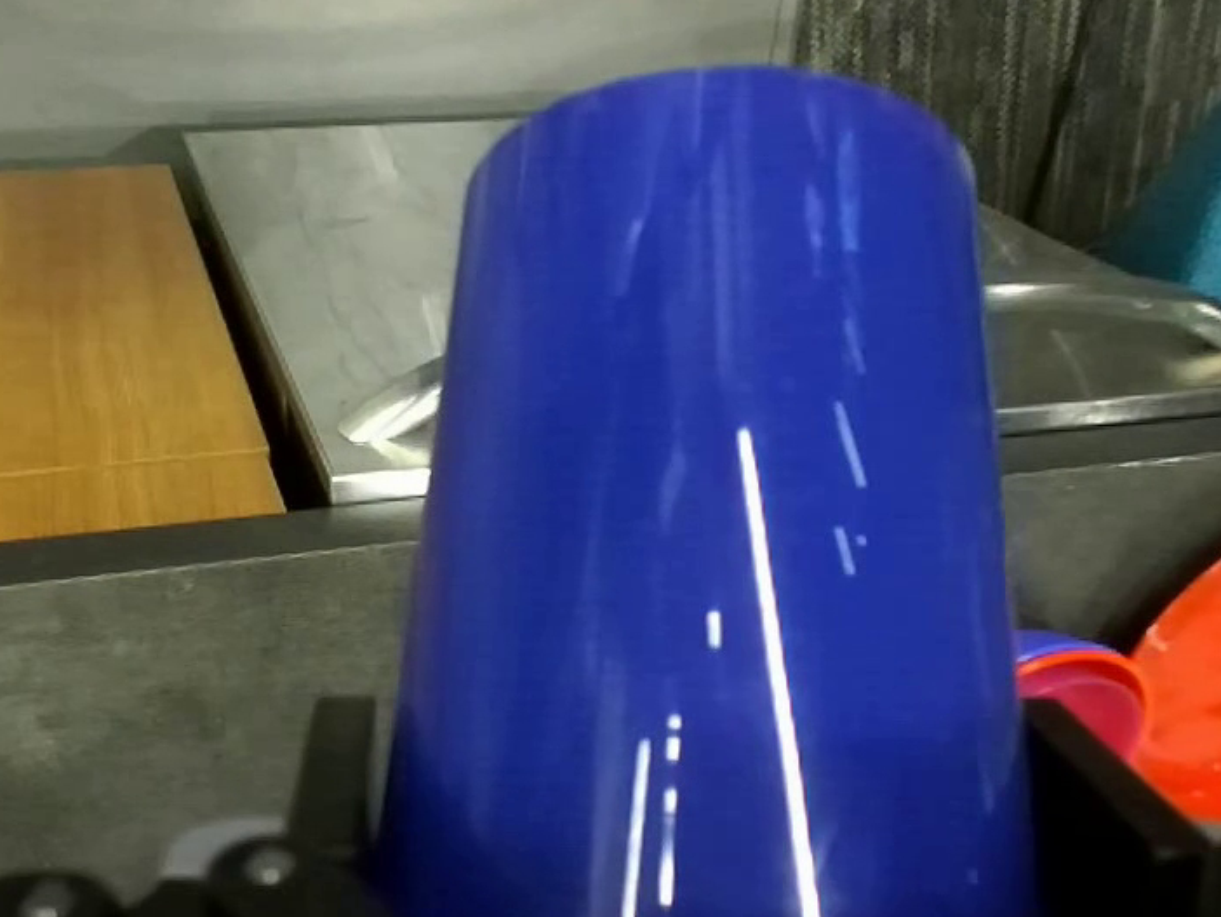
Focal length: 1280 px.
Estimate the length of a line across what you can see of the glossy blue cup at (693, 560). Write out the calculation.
Real size ≈ 6.5 cm
Opposite edges: (418, 556), (1002, 566)
Size in pixels = √((1002 − 418)² + (566 − 556)²) = 584 px
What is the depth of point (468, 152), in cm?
107.8
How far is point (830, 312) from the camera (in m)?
0.135
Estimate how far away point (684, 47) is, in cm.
134.2
